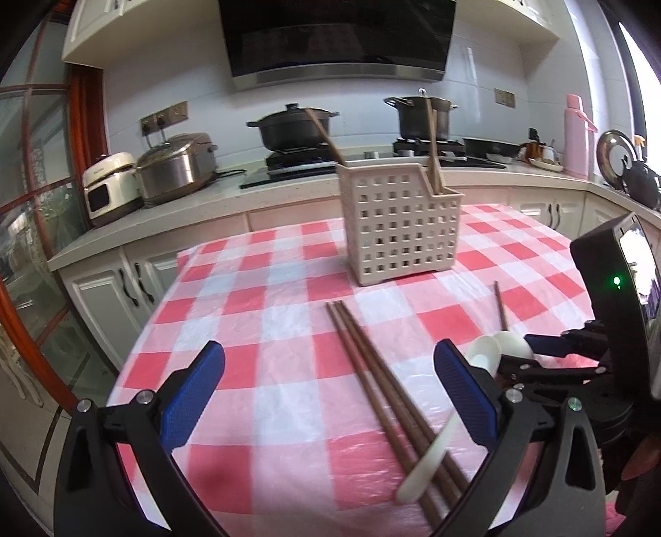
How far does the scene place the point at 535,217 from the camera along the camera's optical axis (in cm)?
67.5

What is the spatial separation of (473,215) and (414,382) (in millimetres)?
482

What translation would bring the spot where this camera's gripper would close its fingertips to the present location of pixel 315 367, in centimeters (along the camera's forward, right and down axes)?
(8.9, -1.3, 5.2)

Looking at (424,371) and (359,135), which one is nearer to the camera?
(424,371)

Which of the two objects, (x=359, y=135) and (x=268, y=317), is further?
(x=359, y=135)

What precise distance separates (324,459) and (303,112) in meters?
0.782

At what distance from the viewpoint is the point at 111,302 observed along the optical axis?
0.589 m

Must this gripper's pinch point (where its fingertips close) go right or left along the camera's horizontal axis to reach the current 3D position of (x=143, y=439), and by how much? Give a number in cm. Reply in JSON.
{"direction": "left", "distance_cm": 5.1}

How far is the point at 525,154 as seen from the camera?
879 millimetres

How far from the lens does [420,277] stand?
0.325 m

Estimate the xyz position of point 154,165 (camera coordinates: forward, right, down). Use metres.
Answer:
(0.597, -0.536, -0.328)

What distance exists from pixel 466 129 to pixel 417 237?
1.184 meters

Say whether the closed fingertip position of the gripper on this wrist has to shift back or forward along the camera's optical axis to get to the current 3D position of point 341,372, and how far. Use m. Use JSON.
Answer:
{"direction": "forward", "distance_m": 0.081}

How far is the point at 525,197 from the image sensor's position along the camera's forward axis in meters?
0.629

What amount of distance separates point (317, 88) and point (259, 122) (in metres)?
0.433

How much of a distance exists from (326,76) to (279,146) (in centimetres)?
44.5

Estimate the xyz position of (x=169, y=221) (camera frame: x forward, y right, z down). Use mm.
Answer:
(502, -374, -117)

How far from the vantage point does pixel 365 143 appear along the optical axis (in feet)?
3.407

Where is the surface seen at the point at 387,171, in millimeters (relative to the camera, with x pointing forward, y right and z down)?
(255, 62, -108)

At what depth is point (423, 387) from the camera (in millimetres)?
185

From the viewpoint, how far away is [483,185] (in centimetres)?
57.7

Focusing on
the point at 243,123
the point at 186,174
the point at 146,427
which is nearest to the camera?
the point at 146,427

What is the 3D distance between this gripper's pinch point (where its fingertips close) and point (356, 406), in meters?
0.088

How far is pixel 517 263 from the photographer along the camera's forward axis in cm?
32.3

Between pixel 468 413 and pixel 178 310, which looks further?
pixel 178 310

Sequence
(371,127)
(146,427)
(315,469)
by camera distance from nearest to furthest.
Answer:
(146,427) < (315,469) < (371,127)

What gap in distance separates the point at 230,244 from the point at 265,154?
666 mm
